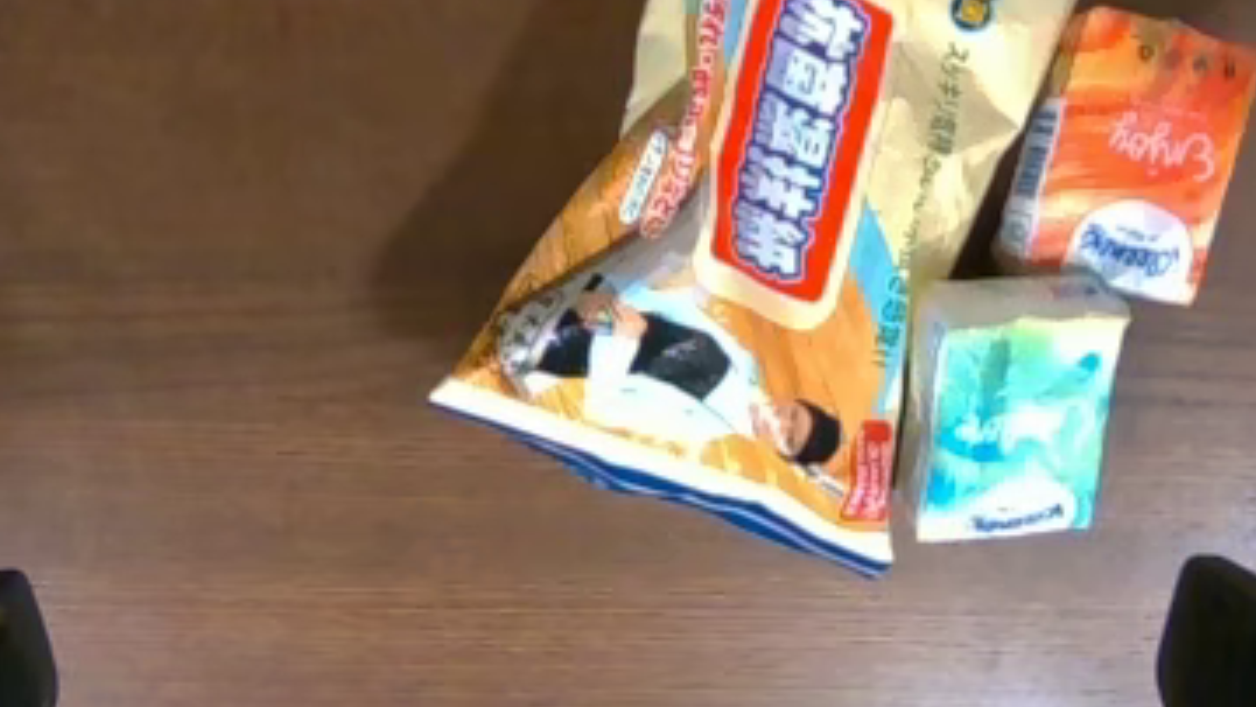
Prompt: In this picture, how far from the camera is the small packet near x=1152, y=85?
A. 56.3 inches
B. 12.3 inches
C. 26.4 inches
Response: B

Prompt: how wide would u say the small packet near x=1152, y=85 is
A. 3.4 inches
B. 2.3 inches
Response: B

